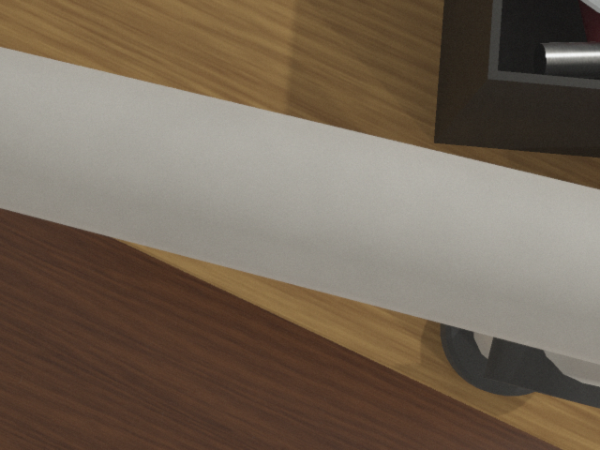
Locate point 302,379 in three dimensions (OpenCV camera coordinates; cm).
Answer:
(0.4, 23.9, 156.3)

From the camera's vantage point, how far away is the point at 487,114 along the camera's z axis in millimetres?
741

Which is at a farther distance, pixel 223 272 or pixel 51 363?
pixel 51 363

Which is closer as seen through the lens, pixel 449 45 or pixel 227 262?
pixel 227 262

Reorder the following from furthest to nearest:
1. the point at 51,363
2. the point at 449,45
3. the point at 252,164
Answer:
the point at 51,363 → the point at 449,45 → the point at 252,164

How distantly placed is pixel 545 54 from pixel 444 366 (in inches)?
10.56

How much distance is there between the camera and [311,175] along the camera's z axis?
1.157 ft

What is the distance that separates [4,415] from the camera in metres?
1.546

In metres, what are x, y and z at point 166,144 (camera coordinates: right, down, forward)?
(-0.048, -0.029, 0.360)

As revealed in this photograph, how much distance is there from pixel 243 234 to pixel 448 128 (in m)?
0.469

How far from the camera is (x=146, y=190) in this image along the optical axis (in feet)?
1.185

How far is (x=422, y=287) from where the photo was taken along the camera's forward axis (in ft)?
1.156

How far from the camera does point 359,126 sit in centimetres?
86.2

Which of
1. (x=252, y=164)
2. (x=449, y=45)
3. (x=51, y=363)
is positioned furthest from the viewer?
(x=51, y=363)

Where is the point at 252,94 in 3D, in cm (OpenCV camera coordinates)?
(-4.1, -11.2, 86.2)

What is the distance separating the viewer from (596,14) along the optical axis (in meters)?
0.771

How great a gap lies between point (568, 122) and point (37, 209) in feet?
1.551

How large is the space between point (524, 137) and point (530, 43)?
108 millimetres

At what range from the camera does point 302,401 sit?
155.9 cm

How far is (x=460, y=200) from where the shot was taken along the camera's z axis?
0.348m

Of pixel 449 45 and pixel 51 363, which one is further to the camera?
pixel 51 363

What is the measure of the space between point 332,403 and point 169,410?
25.2 cm

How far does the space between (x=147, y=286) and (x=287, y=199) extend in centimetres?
124.6
